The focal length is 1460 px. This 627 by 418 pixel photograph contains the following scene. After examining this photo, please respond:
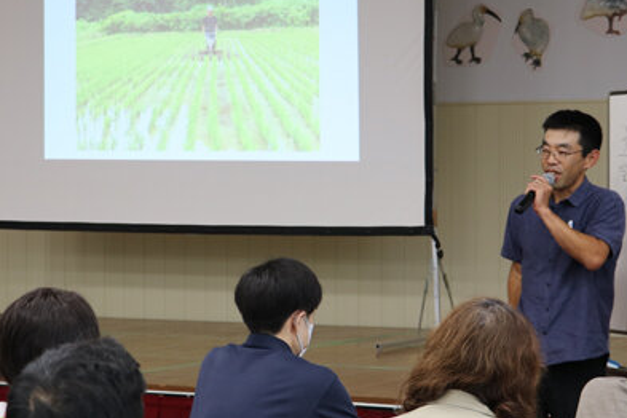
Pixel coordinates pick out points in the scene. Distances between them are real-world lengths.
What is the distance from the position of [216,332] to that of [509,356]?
5.37m

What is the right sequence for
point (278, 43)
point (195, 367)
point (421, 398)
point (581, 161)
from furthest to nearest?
1. point (278, 43)
2. point (195, 367)
3. point (581, 161)
4. point (421, 398)

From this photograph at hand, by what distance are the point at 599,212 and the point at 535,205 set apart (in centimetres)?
22

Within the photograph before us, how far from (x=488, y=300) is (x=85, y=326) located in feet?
2.48

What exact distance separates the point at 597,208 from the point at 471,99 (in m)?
2.87

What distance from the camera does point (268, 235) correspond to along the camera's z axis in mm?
7951

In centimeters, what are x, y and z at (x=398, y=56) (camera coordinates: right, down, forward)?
(42, -75, 721)

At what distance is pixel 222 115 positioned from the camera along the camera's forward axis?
7758 mm

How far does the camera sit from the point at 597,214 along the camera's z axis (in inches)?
194

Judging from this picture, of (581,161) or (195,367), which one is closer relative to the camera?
(581,161)

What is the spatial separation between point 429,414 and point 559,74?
5258 millimetres

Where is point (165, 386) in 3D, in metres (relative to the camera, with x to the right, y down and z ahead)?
(-0.60, 0.73, 5.94)

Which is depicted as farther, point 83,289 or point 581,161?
point 83,289

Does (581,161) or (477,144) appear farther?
(477,144)

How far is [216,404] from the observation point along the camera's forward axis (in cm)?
344

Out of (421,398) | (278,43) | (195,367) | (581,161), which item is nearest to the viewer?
(421,398)

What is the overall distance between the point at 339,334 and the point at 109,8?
2172mm

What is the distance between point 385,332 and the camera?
25.5 ft

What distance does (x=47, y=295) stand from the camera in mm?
2762

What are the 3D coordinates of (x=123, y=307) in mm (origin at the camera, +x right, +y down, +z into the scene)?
(-1117, 577, 8583)

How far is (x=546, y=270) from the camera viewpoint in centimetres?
499

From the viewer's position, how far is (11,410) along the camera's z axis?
164cm

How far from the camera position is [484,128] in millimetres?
7728
